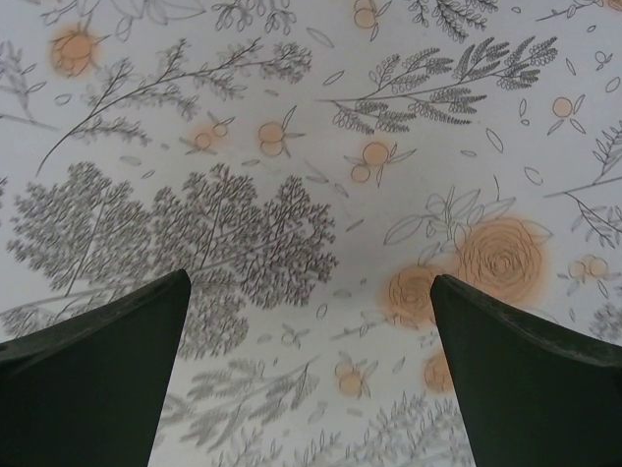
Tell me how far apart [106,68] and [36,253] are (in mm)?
88

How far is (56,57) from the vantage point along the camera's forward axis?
16.7 centimetres

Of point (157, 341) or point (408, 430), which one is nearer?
point (157, 341)

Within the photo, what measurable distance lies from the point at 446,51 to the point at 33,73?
0.599 feet

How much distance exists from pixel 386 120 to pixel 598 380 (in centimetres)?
13.5

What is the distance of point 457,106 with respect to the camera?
17.5 cm

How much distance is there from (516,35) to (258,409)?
209 mm

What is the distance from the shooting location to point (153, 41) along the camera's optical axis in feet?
0.552

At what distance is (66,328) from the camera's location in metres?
0.089

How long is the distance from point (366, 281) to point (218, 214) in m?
0.074

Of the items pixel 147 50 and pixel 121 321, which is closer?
pixel 121 321

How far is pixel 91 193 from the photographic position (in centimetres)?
17.2

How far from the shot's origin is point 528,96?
0.176 metres

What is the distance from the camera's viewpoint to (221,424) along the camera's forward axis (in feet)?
0.593

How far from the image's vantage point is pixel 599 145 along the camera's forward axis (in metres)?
0.178

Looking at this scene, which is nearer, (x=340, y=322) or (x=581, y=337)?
(x=581, y=337)

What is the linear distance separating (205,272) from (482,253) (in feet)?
0.422

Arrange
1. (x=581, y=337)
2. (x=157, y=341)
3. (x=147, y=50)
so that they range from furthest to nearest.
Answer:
1. (x=147, y=50)
2. (x=157, y=341)
3. (x=581, y=337)

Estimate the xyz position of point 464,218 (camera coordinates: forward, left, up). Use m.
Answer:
(0.178, -0.071, 0.007)

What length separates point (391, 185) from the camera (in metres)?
0.176

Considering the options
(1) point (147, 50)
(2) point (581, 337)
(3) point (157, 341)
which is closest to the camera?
(2) point (581, 337)

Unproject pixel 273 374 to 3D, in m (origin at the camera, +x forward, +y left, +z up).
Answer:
(0.180, 0.017, -0.065)

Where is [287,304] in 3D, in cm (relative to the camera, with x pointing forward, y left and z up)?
(17.8, 1.1, -3.3)
